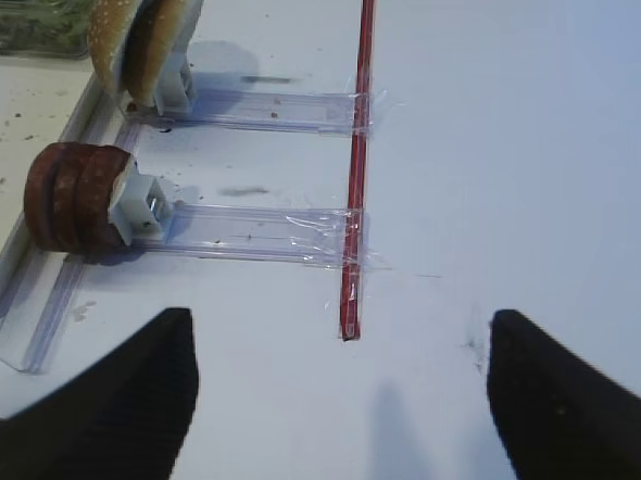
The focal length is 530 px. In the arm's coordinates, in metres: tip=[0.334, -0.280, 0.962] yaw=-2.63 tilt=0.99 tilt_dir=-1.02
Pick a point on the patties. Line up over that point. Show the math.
Patties: at (73, 198)
Spot straight below the gripper: (363, 470)
Error right in the picture: about -0.147 m
Error up in the picture: about 0.122 m
Picture right, in the arm's axes = (cos(yaw), sin(yaw)) = (cos(-2.63), sin(-2.63)) = (-0.872, -0.490)
Picture up, in the arm's axes = (-sin(yaw), cos(yaw)) = (0.490, -0.872)
Move = error right * picture right + error up * picture up = -0.147 * (-0.872, -0.490) + 0.122 * (0.490, -0.872) = (0.188, -0.034) m
New position = tip + move = (0.334, -0.280) + (0.188, -0.034) = (0.522, -0.314) m
Length of the move = sqrt(0.188^2 + (-0.034)^2) = 0.191 m
Lined up before moving (within 0.02 m)? 0.191 >= 0.02, so no
